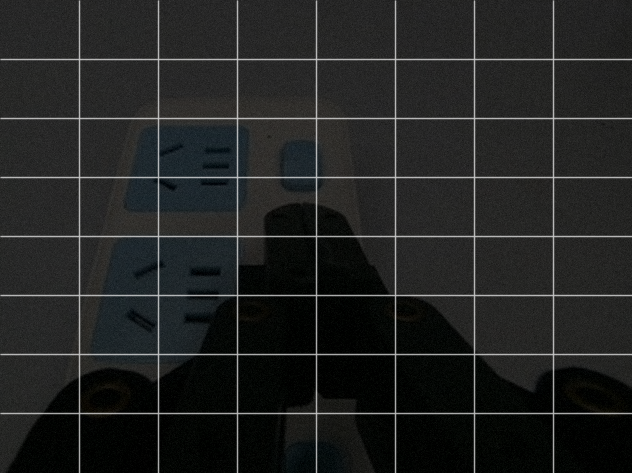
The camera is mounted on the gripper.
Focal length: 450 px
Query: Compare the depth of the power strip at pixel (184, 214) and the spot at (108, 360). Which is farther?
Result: The power strip at pixel (184, 214).
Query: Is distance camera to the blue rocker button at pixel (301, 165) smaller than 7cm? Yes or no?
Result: No.
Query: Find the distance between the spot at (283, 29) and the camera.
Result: About 21.4cm.
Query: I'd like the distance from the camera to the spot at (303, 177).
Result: About 12.6cm.
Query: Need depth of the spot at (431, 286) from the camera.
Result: About 14.2cm.
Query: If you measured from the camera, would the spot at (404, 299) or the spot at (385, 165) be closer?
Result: The spot at (404, 299).
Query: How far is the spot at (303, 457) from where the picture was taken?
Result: About 8.5cm.
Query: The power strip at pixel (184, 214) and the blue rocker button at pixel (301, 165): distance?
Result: About 3.6cm.
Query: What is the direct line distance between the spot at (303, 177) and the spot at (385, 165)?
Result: About 5.3cm.
